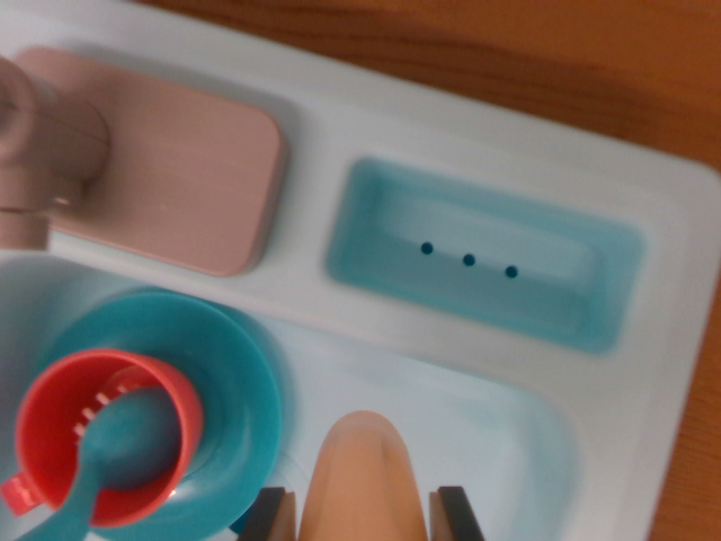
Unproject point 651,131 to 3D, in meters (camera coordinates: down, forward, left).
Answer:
(-0.064, 0.302, -0.125)

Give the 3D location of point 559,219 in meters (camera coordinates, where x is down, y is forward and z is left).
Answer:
(-0.019, 0.224, -0.063)

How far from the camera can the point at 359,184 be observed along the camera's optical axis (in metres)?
0.225

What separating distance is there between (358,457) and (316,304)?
81 mm

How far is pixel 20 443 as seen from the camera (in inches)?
9.11

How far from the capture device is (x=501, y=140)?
8.26 inches

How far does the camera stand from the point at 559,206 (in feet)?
0.698

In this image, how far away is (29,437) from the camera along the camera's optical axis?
23.4cm

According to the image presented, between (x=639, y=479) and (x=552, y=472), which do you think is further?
(x=552, y=472)

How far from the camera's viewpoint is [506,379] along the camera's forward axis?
0.210 m

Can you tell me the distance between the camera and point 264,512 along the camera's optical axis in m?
0.133

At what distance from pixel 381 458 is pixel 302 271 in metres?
0.085

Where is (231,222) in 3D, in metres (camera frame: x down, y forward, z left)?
(-0.016, 0.197, 0.038)

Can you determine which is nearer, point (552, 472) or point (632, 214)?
point (632, 214)

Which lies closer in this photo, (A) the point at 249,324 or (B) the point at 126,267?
(B) the point at 126,267

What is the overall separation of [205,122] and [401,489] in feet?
0.386

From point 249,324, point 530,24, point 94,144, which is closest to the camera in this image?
point 94,144

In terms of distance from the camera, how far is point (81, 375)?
244 mm

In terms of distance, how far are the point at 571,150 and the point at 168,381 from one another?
14.9cm

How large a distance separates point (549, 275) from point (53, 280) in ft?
0.594

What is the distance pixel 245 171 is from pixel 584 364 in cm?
11.6

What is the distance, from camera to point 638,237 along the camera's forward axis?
8.29 inches

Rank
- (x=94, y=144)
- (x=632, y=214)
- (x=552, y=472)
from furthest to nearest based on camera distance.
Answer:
(x=552, y=472) → (x=632, y=214) → (x=94, y=144)
